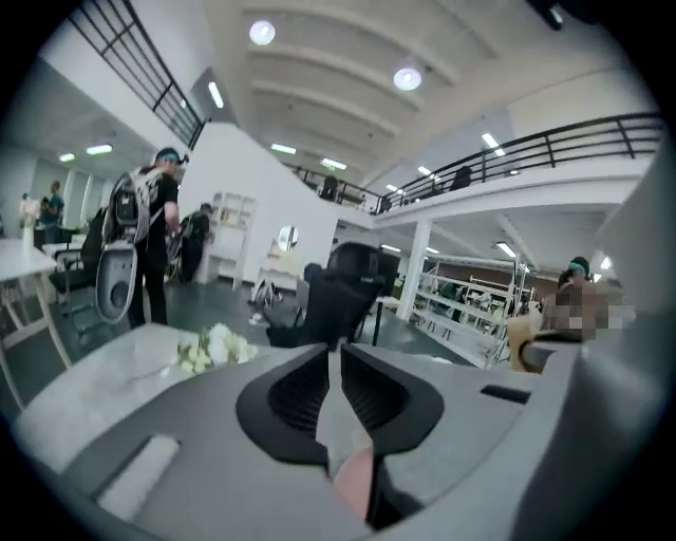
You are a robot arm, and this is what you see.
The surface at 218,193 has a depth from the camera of 2.69 m.
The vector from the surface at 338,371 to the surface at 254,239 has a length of 3.29 m.
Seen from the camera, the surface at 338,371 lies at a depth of 0.45 m.
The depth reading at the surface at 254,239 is 3.11 m.
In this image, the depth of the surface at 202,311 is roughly 1.75 m.
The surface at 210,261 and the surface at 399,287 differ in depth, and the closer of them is the surface at 210,261.
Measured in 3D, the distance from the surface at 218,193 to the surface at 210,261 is 1.40 m.
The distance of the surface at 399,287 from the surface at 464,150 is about 4.32 m.
